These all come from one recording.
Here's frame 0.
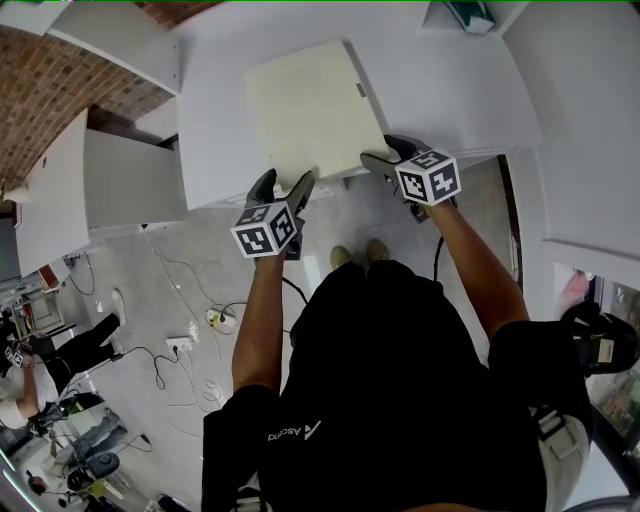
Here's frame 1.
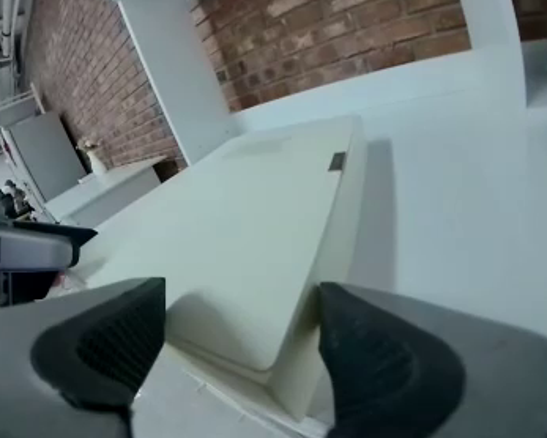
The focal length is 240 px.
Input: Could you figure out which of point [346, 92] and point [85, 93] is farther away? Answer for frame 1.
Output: point [85, 93]
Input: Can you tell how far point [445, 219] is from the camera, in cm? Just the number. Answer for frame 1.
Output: 22.0
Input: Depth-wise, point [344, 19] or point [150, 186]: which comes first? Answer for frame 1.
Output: point [344, 19]
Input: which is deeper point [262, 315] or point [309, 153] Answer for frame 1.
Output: point [309, 153]
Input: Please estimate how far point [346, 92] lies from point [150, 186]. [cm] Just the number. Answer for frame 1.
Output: 99.8
